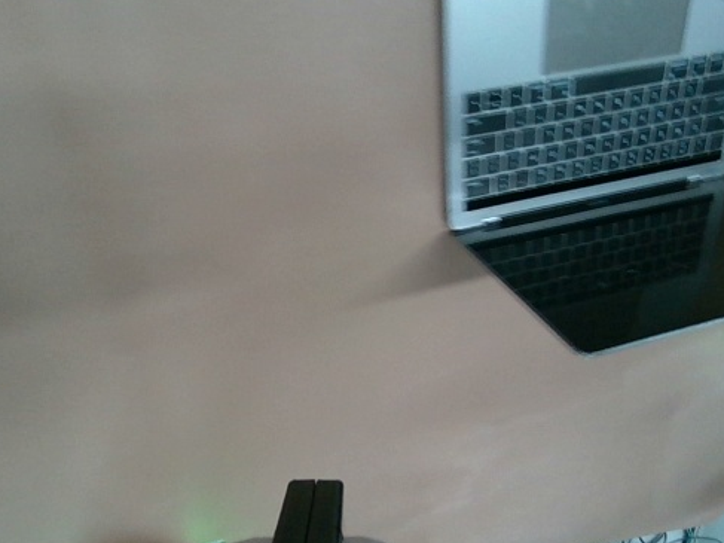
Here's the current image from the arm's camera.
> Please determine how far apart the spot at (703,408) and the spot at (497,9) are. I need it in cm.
about 59.8 cm
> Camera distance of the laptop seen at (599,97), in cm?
about 50.2 cm
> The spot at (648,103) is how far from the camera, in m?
about 0.519 m
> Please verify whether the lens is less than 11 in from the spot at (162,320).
no
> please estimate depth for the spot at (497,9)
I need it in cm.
about 44.4 cm
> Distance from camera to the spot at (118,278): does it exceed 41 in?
no
